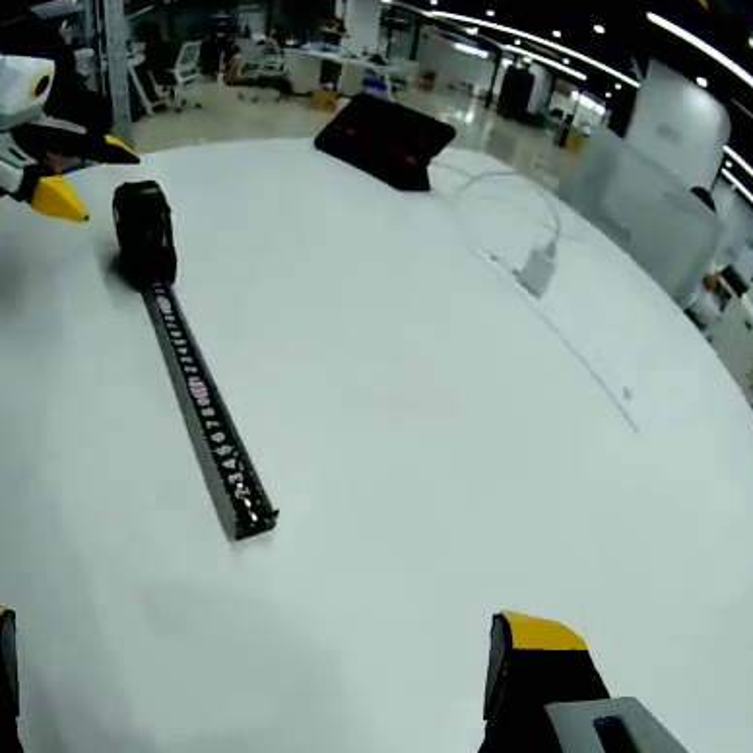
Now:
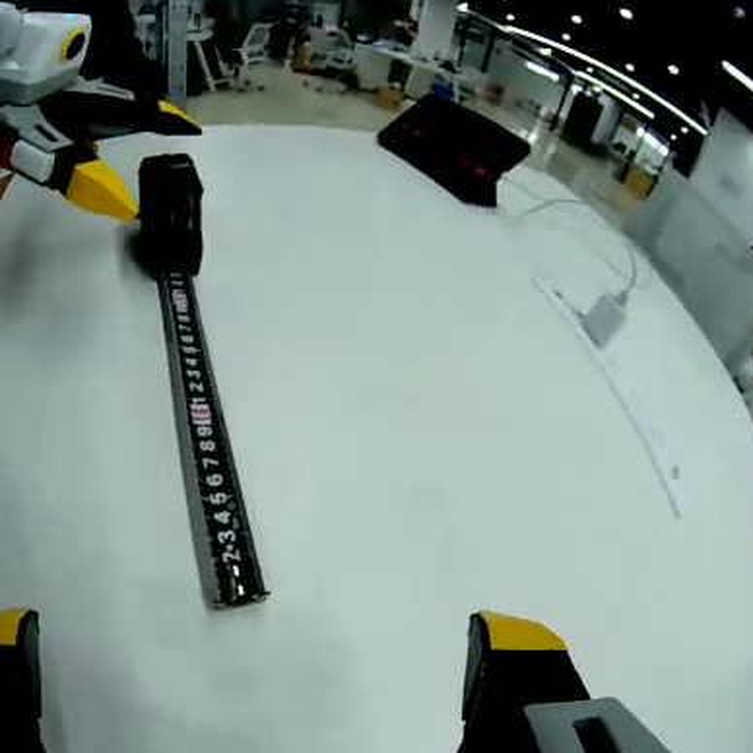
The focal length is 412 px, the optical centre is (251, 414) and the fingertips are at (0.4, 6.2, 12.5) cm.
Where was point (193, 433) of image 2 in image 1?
[197, 412]
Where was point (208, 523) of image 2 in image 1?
[227, 488]
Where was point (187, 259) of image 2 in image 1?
[164, 270]
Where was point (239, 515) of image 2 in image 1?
[252, 476]
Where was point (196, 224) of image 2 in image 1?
[170, 241]
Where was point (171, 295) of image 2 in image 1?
[156, 301]
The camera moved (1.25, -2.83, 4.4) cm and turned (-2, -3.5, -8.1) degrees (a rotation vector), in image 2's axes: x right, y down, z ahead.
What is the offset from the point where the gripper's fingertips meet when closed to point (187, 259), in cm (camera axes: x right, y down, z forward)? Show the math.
Same point in image 1: (164, 270)
Lens distortion: small
With the camera's turn undone = (164, 270) rotated by (2, 3.5, 8.1) degrees = (211, 246)
Disparity in x = 211 - 187 = 24 px
Pixels from centre = 211 - 251 = -40 px
Depth = (focal length * move right - pixels from centre * move ahead) / disparity = (412 * 1.25 - (-40) * 4.4) / 24 = (515 - (-176)) / 24 = 691 / 24 = 28.8 cm
Right of the camera: about -4.8 cm
Down from the camera: about -11.5 cm
From the fingertips = (right, down, depth) - fingertips = (-4.8, -11.5, 28.8) - (0.4, 6.2, 12.5) = (-5.2, -17.7, 16.3) cm
Would closing now pinch that exact spot? no
